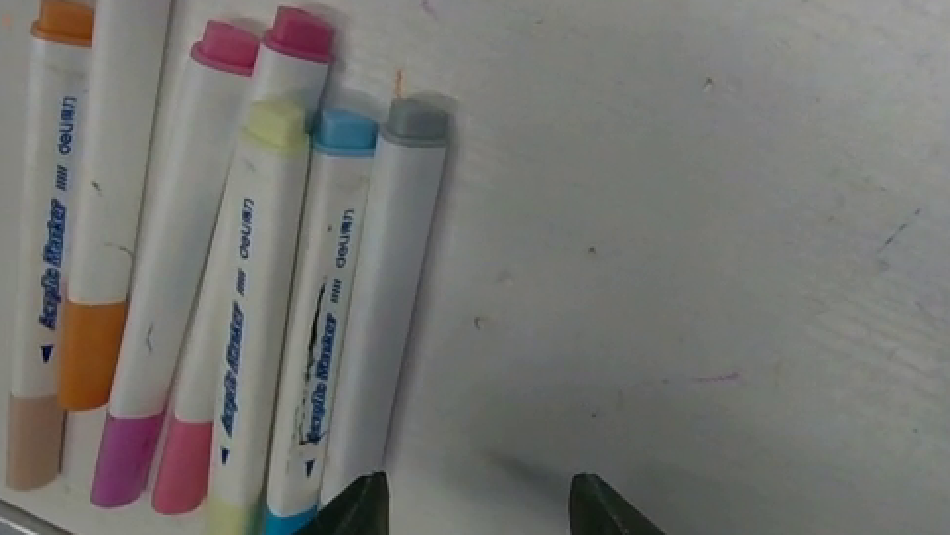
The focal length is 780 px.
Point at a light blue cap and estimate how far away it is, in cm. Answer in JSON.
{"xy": [345, 130], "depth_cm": 14.4}
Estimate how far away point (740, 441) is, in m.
0.158
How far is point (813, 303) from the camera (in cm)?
14.4
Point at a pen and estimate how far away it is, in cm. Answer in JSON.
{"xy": [61, 32], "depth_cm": 15.0}
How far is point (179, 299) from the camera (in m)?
0.168
